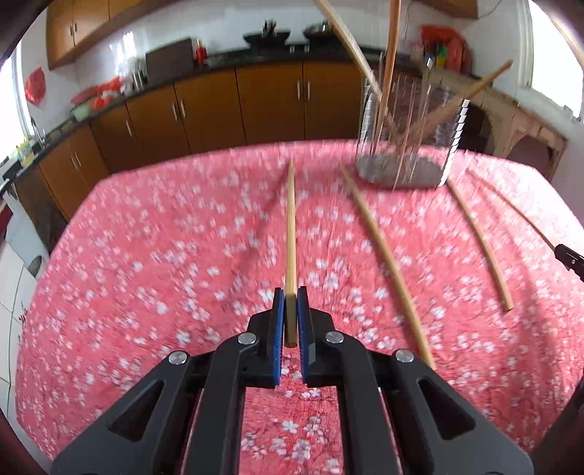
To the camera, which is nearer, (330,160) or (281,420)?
(281,420)

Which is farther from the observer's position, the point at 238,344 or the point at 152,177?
the point at 152,177

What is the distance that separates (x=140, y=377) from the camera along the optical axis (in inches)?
4.71

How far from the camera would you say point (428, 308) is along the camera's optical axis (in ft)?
0.503

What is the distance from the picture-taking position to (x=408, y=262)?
0.186 m

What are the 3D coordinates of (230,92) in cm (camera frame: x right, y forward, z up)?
(-35.0, 107.2, 83.6)

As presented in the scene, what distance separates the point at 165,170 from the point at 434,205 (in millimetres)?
411

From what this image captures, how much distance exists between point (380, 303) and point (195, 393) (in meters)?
0.145

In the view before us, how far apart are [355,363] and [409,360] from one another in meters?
0.020

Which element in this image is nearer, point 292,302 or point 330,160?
point 292,302

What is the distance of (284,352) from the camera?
0.141m

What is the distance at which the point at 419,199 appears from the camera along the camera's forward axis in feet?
0.812

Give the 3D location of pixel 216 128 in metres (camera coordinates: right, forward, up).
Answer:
(-0.462, 1.229, 0.675)

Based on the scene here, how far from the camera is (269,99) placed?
113.8 centimetres

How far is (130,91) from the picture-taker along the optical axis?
121.8cm

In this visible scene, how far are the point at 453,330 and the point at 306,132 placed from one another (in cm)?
140.3

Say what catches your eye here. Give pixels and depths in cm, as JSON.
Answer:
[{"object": "chopstick", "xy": [290, 234], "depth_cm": 17.2}]

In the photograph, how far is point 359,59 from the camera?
0.186 meters
